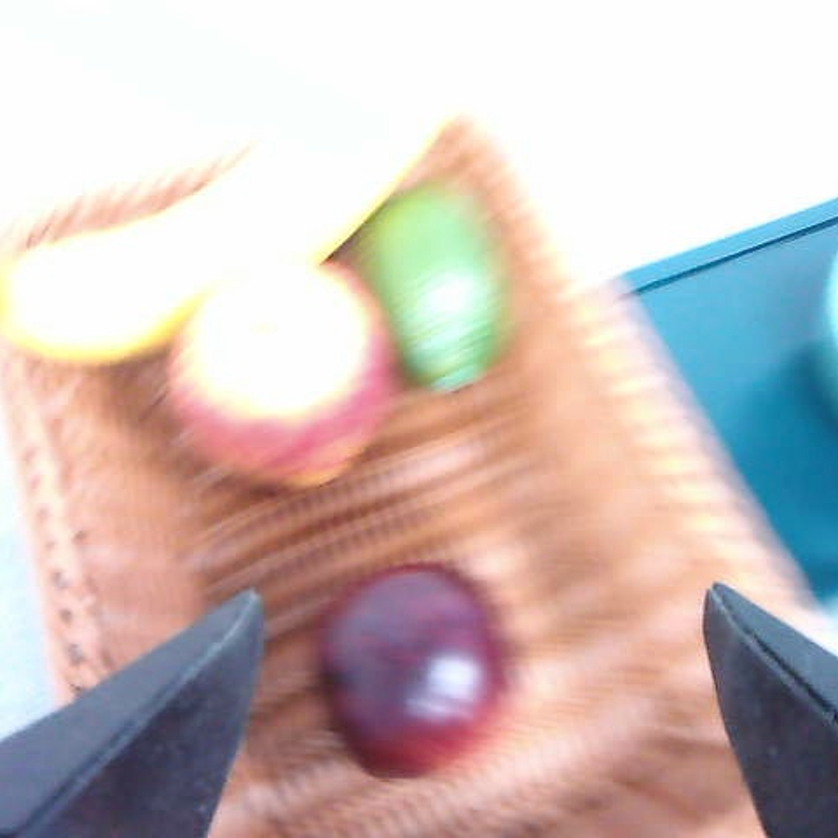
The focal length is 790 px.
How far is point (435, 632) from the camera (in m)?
0.221
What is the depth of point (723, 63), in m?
0.425
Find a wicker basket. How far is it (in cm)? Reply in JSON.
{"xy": [571, 480], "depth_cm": 29.4}
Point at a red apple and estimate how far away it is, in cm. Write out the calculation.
Position in the image: (285, 374)
Edge pixels: (173, 406), (393, 357)
Size in the image = sqrt((393 - 173)**2 + (406 - 357)**2) = 225 px
True size ~ 7.4 cm
Depth = focal length * true size / size in the image = 790 * 7.4 / 225 = 26.0 cm
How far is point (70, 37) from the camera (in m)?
0.419
